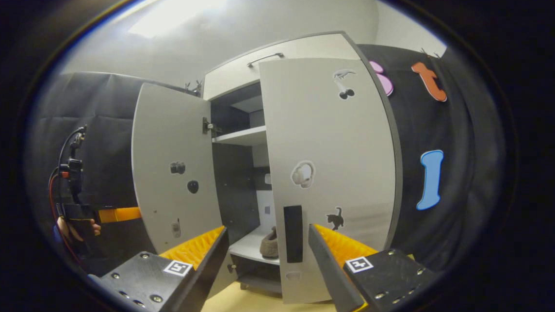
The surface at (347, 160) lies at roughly 26.7cm from the camera.
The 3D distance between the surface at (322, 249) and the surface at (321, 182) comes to 17.9cm.
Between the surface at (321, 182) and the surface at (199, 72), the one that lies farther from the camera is the surface at (199, 72).
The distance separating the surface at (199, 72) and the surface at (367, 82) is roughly 134.8cm.
